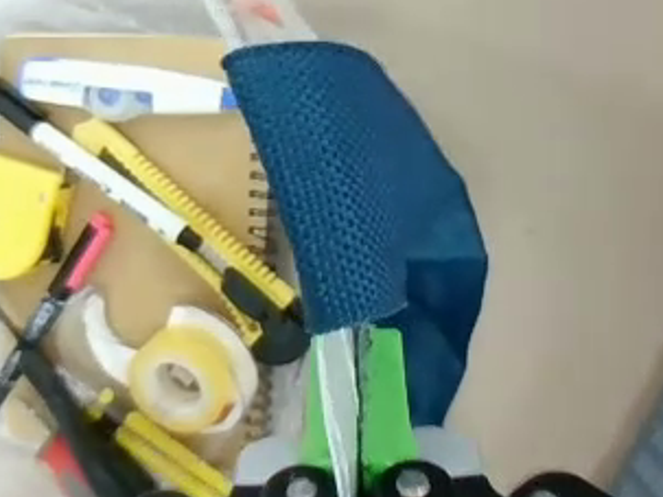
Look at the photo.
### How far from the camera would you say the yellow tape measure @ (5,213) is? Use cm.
35.2cm.

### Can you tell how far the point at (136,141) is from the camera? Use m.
0.365m.

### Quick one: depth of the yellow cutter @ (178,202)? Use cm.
35.8cm.

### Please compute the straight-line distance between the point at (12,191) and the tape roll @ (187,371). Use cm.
11.9cm.

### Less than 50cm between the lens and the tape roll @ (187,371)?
Yes.

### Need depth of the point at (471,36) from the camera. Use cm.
37.8cm.

